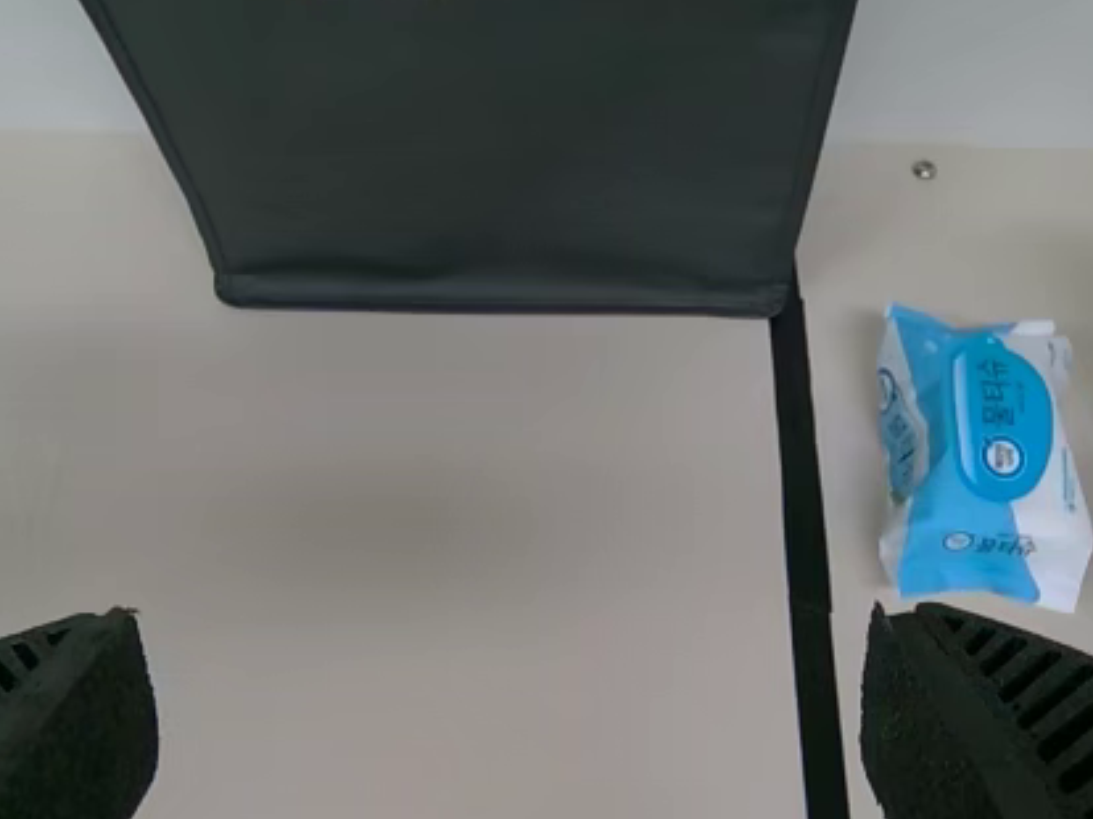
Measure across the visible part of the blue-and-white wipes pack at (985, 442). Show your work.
True size ≈ 12.1 cm
Opposite edges: (984, 330), (988, 591)
Size in the image = √((988 - 984)² + (591 - 330)²) = 261 px
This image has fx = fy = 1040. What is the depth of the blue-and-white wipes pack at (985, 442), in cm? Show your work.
Depth = focal length × true size / size in the image = 1040 × 12.1 / 261 = 48.2 cm
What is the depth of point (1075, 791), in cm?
8.4
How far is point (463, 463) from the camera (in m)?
0.51
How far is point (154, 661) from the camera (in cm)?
45.9
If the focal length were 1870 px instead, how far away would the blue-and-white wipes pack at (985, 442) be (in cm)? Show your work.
Depth = focal length × true size / size in the image = 1870 × 12.1 / 261 = 86.7 cm
